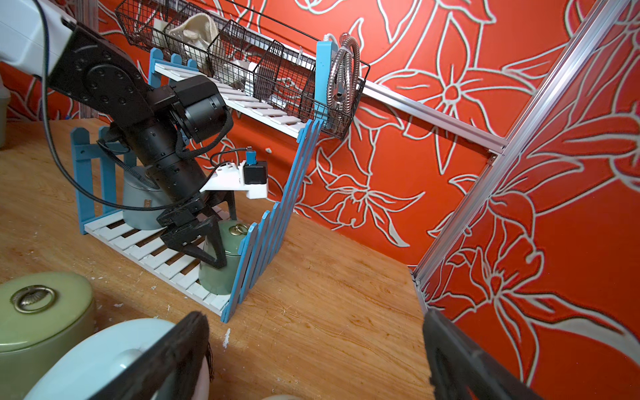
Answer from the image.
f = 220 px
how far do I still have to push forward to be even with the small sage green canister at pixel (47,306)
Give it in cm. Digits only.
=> 7.4
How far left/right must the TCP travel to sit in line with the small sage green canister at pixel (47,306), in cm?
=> left by 24.1
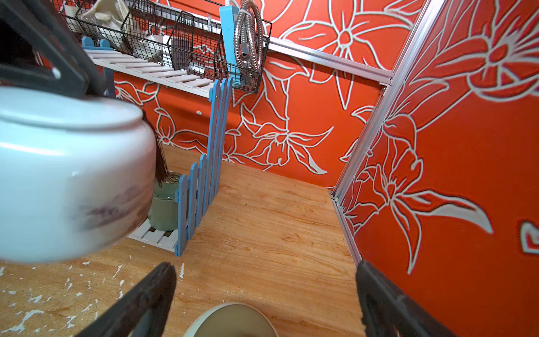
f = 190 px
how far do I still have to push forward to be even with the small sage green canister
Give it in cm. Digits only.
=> 21.8
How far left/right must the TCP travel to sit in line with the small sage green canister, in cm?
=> left by 19.1
